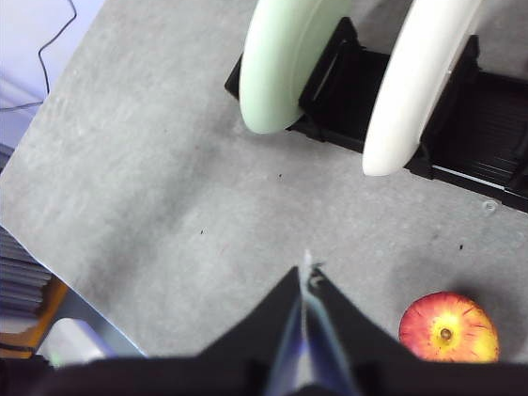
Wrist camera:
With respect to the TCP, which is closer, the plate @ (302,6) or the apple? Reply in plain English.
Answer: From the fingertips, the nearer of the plate @ (302,6) and the apple is the apple.
